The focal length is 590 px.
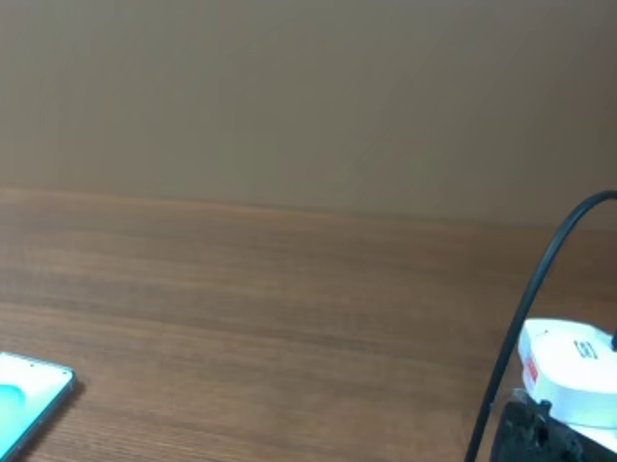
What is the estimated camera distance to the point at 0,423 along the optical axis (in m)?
0.32

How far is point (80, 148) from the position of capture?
0.64 meters

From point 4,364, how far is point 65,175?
338 mm

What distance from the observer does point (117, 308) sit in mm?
451

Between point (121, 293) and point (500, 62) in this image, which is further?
point (500, 62)

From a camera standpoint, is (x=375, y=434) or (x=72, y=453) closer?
(x=72, y=453)

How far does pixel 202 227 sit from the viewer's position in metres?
0.59

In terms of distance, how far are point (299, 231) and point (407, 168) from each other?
0.431ft

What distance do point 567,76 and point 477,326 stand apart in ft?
0.87

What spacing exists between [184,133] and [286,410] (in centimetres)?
35.7

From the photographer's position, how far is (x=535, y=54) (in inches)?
22.45

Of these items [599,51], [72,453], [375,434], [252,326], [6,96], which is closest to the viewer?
[72,453]

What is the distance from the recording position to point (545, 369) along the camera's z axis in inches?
13.54

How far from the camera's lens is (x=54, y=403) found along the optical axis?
1.128 feet

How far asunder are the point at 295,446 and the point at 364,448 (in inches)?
1.54

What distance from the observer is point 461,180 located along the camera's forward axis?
0.63 m

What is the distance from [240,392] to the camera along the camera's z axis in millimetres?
378

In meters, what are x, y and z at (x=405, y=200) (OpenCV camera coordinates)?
(0.099, -0.033, 0.644)

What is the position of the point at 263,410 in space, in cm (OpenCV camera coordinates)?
(-2.9, 11.2, 36.5)

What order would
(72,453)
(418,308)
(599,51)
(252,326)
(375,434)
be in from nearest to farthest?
(72,453)
(375,434)
(252,326)
(418,308)
(599,51)

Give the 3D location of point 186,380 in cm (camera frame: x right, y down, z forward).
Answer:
(-8.2, 10.0, 38.4)

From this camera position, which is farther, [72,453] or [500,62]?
[500,62]

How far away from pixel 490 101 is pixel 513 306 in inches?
8.14
